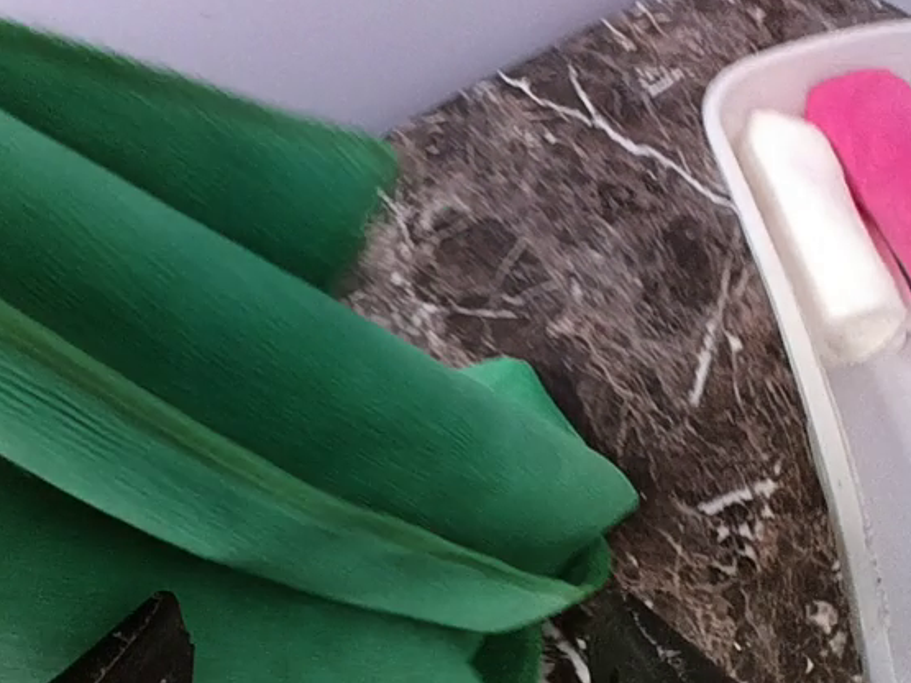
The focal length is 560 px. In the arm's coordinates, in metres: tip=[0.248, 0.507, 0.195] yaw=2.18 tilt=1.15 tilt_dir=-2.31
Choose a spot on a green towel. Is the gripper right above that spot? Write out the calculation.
Green towel: at (209, 407)
Going straight down, the gripper lands at: (567, 664)
Error right in the image ≈ -0.015 m
Error up in the image ≈ 0.033 m
Image right, in the arm's axes = (cos(yaw), sin(yaw)) = (cos(2.18), sin(2.18)) = (-0.572, 0.820)
Image up, in the arm's axes = (-sin(yaw), cos(yaw)) = (-0.820, -0.572)
Move = error right × image right + error up × image up = -0.015 × (-0.572, 0.820) + 0.033 × (-0.820, -0.572) = (-0.018, -0.031) m
Goal = tip + move = (0.248, 0.507) + (-0.018, -0.031) = (0.230, 0.476) m
Distance to move = √((-0.018)² + (-0.031)²) = 0.036 m
Lined up (within 0.02 m)? 0.036 ≥ 0.02, so no
